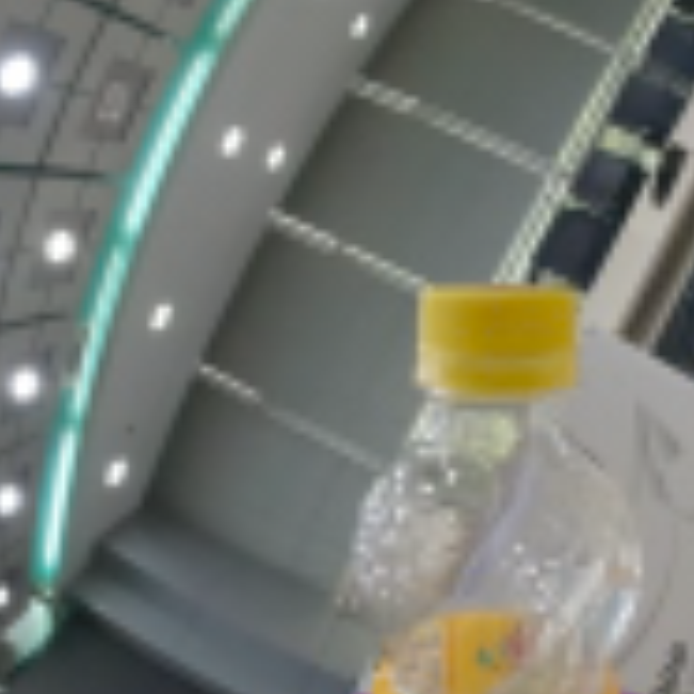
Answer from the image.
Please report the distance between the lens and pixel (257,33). 3.59 m
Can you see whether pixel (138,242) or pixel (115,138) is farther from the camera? pixel (138,242)
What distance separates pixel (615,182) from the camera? 4.80 m
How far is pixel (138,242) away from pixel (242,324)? 1.95 m
